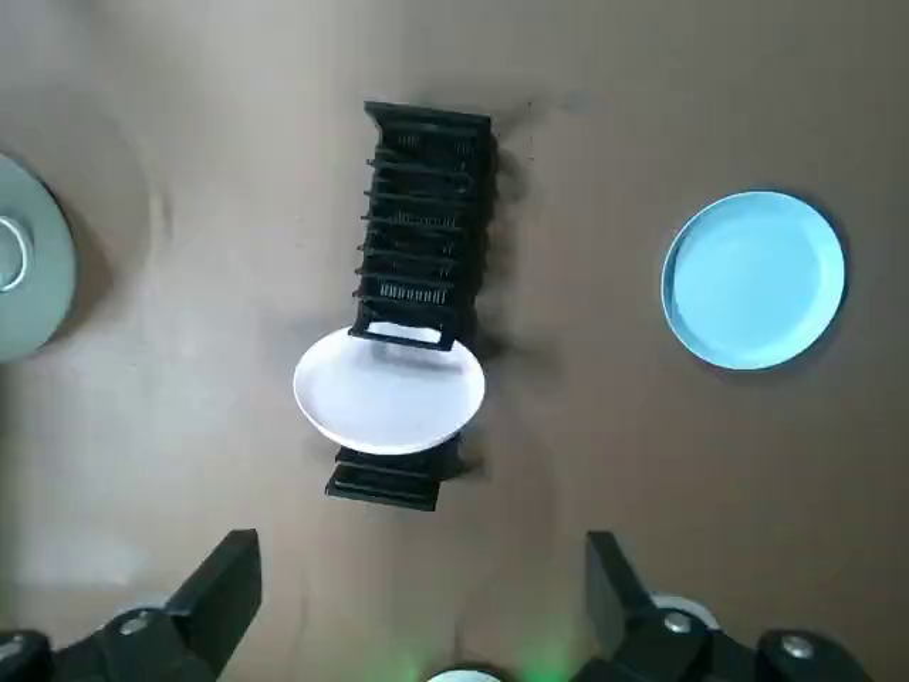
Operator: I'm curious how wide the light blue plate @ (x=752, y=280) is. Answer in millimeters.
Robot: 183
